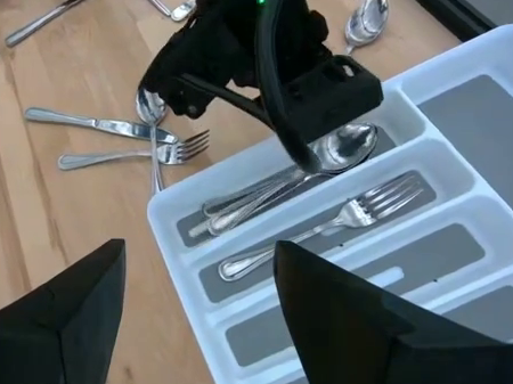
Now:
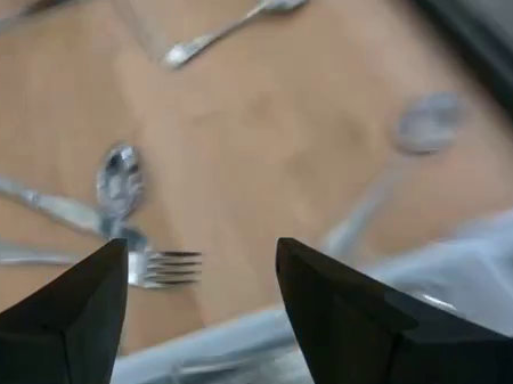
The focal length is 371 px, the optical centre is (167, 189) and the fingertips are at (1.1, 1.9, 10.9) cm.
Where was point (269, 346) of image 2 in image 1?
[275, 176]
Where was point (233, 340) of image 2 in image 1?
[240, 174]
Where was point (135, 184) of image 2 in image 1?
[161, 103]
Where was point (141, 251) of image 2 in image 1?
[170, 143]
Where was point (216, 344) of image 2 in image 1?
[225, 176]
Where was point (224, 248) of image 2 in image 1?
[224, 122]
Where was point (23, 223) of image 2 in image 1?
[90, 140]
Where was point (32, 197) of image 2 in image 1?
[94, 123]
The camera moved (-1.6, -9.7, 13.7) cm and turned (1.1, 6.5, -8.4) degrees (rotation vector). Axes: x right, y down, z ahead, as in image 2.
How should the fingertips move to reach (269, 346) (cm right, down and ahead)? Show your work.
Same point in image 1: (275, 176)
Lens distortion: small
Without the rotation = (275, 176) rotated by (-1.1, -6.5, 8.4) degrees = (231, 196)
Disparity in y = 196 - 346 = -150 px
Pixels from centre = 196 - 189 = 7 px
Depth = (focal length * move down - pixels from centre * move ahead) / disparity = (371 * (-9.7) - 7 * 13.7) / (-150) = (-3598.7 - 95.9) / (-150) = -3694.6 / (-150) = 24.6 cm
Right of the camera: about 6.9 cm
Down from the camera: about 10.6 cm
From the fingertips = (right, down, depth) - fingertips = (6.9, 10.6, 24.6) - (1.1, 1.9, 10.9) = (5.8, 8.7, 13.7) cm
Would closing now pinch that exact spot? no
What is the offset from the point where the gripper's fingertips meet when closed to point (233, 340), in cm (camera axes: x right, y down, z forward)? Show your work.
Same point in image 1: (240, 174)
Lens distortion: small
Without the rotation = (240, 174) rotated by (-1.1, -6.5, 8.4) degrees = (198, 189)
Disparity in y = 189 - 340 = -151 px
Pixels from centre = 189 - 189 = 0 px
Depth = (focal length * move down - pixels from centre * move ahead) / disparity = (371 * (-9.7) - 0 * 13.7) / (-151) = (-3598.7 - 0) / (-151) = -3598.7 / (-151) = 23.8 cm
Right of the camera = (x - centre x) * depth / focal length = (233 - 167) * 23.8 / 371 = 4.2 cm
Down from the camera = (y - centre y) * depth / focal length = (340 - 189) * 23.8 / 371 = 9.7 cm
From the fingertips = (right, down, depth) - fingertips = (4.2, 9.7, 23.8) - (1.1, 1.9, 10.9) = (3.1, 7.8, 12.9) cm
Would closing now pinch that exact spot? no
